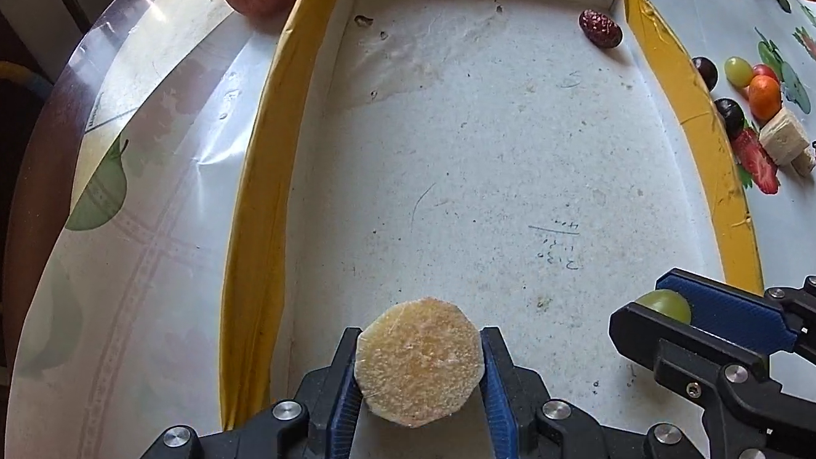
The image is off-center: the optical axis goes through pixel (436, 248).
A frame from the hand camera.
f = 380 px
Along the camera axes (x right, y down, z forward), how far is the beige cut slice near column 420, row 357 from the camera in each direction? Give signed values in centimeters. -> (0.0, 3.2, 9.9)
